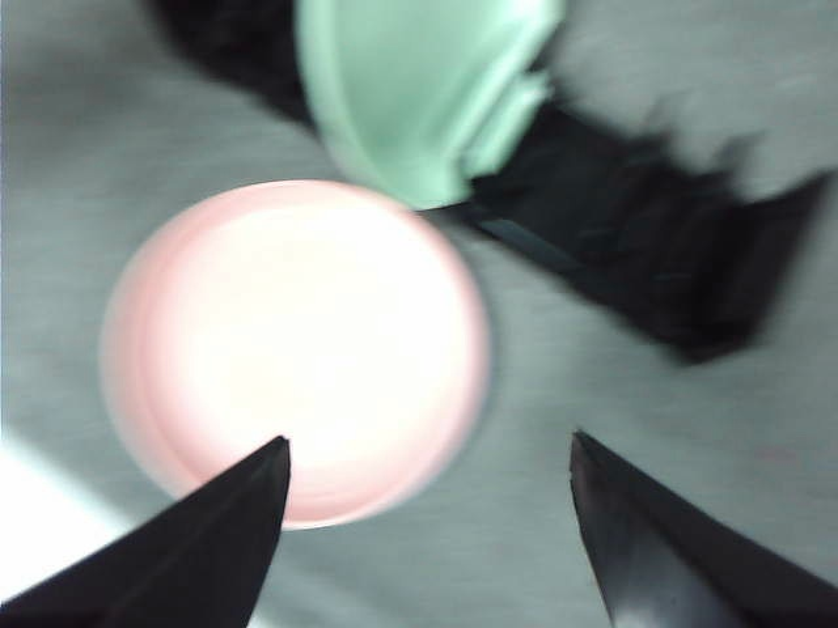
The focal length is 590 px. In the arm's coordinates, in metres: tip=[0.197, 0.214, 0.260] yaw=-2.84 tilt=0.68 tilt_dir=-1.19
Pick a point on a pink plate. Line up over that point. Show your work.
Pink plate: at (295, 346)
Going straight down, the gripper lands at: (449, 482)
Offset right in the picture ≈ -0.096 m
Offset up in the picture ≈ 0.080 m
Picture right, in the arm's axes = (cos(yaw), sin(yaw)) = (cos(-2.84), sin(-2.84)) = (-0.955, -0.297)
Picture up, in the arm's axes = (-sin(yaw), cos(yaw)) = (0.297, -0.955)
Move = offset right × picture right + offset up × picture up = -0.096 × (-0.955, -0.297) + 0.080 × (0.297, -0.955) = (0.115, -0.048) m
New position = tip + move = (0.197, 0.214) + (0.115, -0.048) = (0.312, 0.166) m
Distance to move = √(0.115² + (-0.048)²) = 0.125 m
Lined up to begin with (within 0.02 m)? 0.125 ≥ 0.02, so no
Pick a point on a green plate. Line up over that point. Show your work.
Green plate: at (419, 92)
Going straight down, the gripper lands at: (449, 482)
Offset right in the picture ≈ -0.017 m
Offset up in the picture ≈ 0.217 m
Picture right, in the arm's axes = (cos(yaw), sin(yaw)) = (cos(-2.84), sin(-2.84)) = (-0.955, -0.297)
Picture up, in the arm's axes = (-sin(yaw), cos(yaw)) = (0.297, -0.955)
Move = offset right × picture right + offset up × picture up = -0.017 × (-0.955, -0.297) + 0.217 × (0.297, -0.955) = (0.081, -0.202) m
New position = tip + move = (0.197, 0.214) + (0.081, -0.202) = (0.278, 0.012) m
Distance to move = √(0.081² + (-0.202)²) = 0.218 m
Lined up to begin with (within 0.02 m)? 0.218 ≥ 0.02, so no
